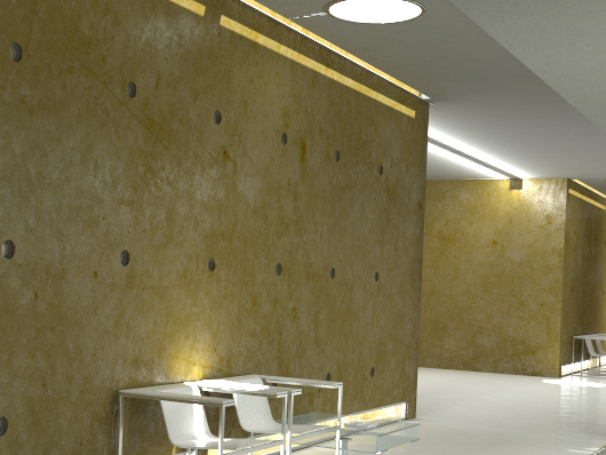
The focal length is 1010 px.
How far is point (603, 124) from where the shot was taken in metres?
8.17

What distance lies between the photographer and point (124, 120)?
5969 mm

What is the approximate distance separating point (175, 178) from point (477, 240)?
11753 millimetres

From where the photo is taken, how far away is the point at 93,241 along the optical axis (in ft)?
18.7

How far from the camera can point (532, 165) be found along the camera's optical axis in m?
15.6

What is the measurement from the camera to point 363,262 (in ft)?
30.4

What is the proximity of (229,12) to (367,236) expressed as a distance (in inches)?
117

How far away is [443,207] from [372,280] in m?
8.66

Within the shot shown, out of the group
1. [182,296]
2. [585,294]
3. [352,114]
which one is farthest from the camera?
[585,294]

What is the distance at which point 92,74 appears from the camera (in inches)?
224

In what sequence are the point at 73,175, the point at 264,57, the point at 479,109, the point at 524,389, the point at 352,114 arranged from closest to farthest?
the point at 73,175, the point at 264,57, the point at 352,114, the point at 479,109, the point at 524,389

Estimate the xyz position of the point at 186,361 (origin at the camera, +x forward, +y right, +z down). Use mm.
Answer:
(6601, -763, 883)

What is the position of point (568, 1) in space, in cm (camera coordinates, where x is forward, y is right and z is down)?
(487, 123, -105)

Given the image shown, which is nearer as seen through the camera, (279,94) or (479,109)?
(279,94)

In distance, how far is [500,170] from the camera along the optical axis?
53.8 feet

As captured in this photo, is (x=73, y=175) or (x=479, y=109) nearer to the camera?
(x=73, y=175)

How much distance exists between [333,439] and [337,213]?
2072 millimetres

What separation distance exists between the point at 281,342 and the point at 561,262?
33.2 feet

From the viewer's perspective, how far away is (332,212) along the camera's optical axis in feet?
28.3

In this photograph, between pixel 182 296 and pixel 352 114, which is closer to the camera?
pixel 182 296

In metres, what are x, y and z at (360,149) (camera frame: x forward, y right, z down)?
(9.18, 0.51, -0.70)

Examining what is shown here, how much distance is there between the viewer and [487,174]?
666 inches

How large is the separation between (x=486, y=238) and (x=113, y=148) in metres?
12.4
